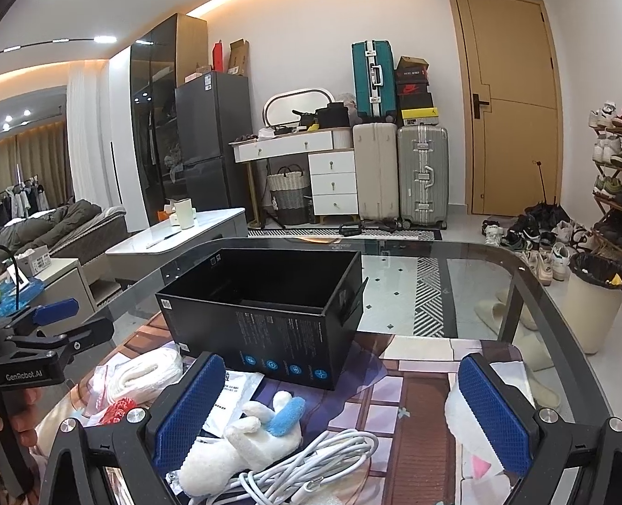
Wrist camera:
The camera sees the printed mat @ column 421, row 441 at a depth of 14.9 centimetres.
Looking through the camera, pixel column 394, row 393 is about 19.5 centimetres away.
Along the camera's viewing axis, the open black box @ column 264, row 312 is 20.0 centimetres out.
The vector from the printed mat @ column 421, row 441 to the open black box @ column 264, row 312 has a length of 14.4 centimetres.
